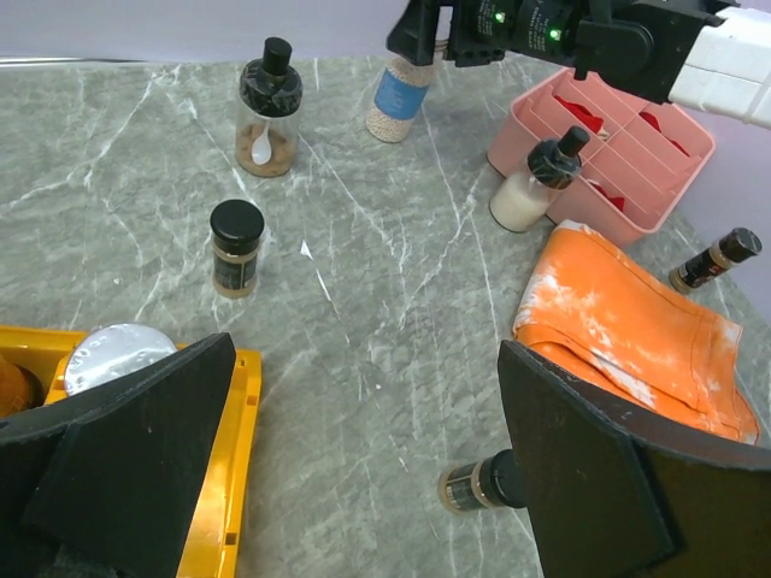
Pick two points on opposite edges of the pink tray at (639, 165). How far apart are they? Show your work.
Actual size ≈ 24.9 cm
Opposite edges: (511, 111), (681, 196)
Size in pixels = √((681 − 511)² + (196 − 111)²) = 190 px
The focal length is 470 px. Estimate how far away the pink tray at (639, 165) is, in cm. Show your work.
Distance from the camera = focal length × actual size ÷ size in pixels = 470 × 24.9 ÷ 190 = 61.6 cm
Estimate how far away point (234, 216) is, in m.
0.369
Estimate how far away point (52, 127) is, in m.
0.474
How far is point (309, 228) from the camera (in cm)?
51.1
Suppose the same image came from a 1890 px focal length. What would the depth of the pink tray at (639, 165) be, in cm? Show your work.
Distance from the camera = focal length × actual size ÷ size in pixels = 1890 × 24.9 ÷ 190 = 247.7 cm
